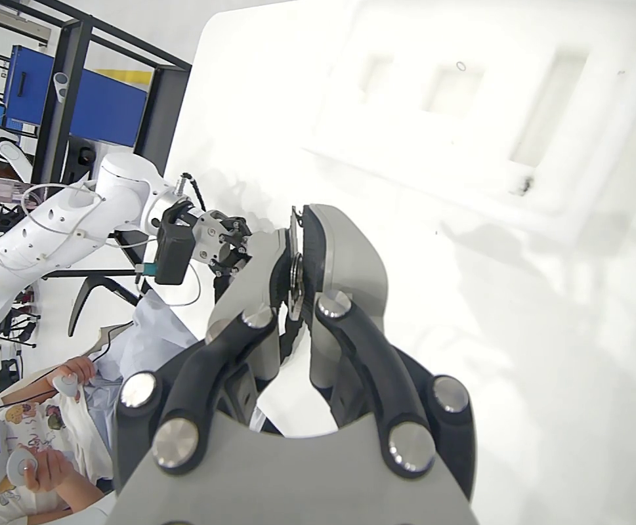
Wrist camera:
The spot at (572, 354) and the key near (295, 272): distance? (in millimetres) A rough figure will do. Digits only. 276
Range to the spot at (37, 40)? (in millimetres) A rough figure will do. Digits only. 3986
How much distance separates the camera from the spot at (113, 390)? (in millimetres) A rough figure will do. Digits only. 810
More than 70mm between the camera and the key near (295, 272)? Yes.
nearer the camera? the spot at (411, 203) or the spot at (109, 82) spot at (411, 203)
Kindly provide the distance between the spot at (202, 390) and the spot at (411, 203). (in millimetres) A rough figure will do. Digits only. 322
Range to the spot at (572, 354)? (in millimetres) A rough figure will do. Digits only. 267
